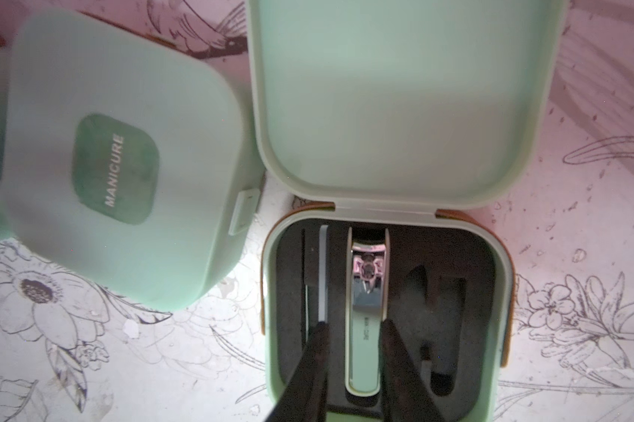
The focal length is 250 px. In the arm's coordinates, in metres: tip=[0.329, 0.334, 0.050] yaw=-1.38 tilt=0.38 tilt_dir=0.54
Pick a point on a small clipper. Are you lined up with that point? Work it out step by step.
Small clipper: pixel (368, 251)
Where the gripper would land: (357, 327)
Offset right in the picture ≈ 0.003 m
Offset up in the picture ≈ 0.028 m
Picture right, in the arm's axes = (cos(yaw), sin(yaw)) = (cos(-1.38), sin(-1.38)) = (0.190, -0.982)
Picture up, in the arm's axes = (-sin(yaw), cos(yaw)) = (0.982, 0.190)
Move = offset right · picture right + offset up · picture up = 0.003 · (0.190, -0.982) + 0.028 · (0.982, 0.190) = (0.028, 0.002) m
Goal = tip + move = (0.329, 0.334) + (0.028, 0.002) = (0.357, 0.336) m
Length of the move = √(0.028² + 0.002²) = 0.028 m
Lined up (within 0.02 m)? 0.028 ≥ 0.02, so no
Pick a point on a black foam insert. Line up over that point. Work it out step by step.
Black foam insert: pixel (443, 271)
Where the gripper would land: (357, 327)
Offset right in the picture ≈ 0.035 m
Offset up in the picture ≈ 0.019 m
Picture right, in the arm's axes = (cos(yaw), sin(yaw)) = (cos(-1.38), sin(-1.38)) = (0.190, -0.982)
Picture up, in the arm's axes = (-sin(yaw), cos(yaw)) = (0.982, 0.190)
Move = offset right · picture right + offset up · picture up = 0.035 · (0.190, -0.982) + 0.019 · (0.982, 0.190) = (0.025, -0.031) m
Goal = tip + move = (0.329, 0.334) + (0.025, -0.031) = (0.354, 0.303) m
Length of the move = √(0.025² + (-0.031)²) = 0.040 m
Lined up before the move (within 0.02 m)? 0.040 ≥ 0.02, so no
